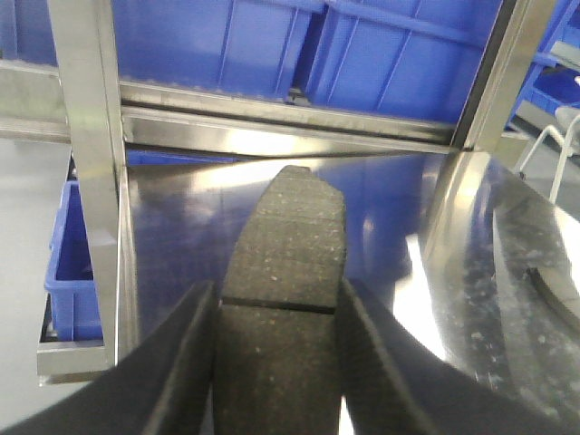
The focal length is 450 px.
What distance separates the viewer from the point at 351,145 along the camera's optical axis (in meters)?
0.726

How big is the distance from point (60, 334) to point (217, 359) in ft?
2.939

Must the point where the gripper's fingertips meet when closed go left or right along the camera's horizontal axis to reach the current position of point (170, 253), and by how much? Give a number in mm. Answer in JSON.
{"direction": "left", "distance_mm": 117}

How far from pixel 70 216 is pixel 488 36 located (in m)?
0.897

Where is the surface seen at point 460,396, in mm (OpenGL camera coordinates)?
(27, -30, -67)

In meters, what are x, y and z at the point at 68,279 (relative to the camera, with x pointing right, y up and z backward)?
(-0.409, -0.159, -0.875)

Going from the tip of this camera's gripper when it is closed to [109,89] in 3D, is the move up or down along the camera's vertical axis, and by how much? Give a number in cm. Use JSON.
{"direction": "up", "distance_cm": 16.5}

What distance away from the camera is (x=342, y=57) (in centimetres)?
73.2

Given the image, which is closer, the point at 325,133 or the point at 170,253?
the point at 170,253

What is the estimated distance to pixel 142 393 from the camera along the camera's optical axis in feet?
0.223

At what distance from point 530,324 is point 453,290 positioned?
0.254 ft

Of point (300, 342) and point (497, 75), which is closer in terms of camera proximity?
point (300, 342)

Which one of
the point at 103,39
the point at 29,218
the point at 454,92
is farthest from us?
the point at 29,218

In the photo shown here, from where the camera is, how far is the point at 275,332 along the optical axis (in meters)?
0.121

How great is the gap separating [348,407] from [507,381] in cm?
35.6

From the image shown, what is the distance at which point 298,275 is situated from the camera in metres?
0.125

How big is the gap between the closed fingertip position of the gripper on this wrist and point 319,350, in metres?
0.015

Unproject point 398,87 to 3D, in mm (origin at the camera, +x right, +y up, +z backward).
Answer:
(210, 195, -790)

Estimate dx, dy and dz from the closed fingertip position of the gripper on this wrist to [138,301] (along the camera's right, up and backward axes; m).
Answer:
(-0.132, -0.067, -0.301)

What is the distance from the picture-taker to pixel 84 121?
567mm

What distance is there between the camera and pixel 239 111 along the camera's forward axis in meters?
0.685

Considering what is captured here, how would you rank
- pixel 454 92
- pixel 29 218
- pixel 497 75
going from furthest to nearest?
pixel 29 218, pixel 454 92, pixel 497 75

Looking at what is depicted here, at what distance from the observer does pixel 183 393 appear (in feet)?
0.256

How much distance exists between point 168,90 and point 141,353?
600mm

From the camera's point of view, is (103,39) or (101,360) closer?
(103,39)

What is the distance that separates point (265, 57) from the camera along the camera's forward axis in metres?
0.736

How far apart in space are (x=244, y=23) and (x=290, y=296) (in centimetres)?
64.7
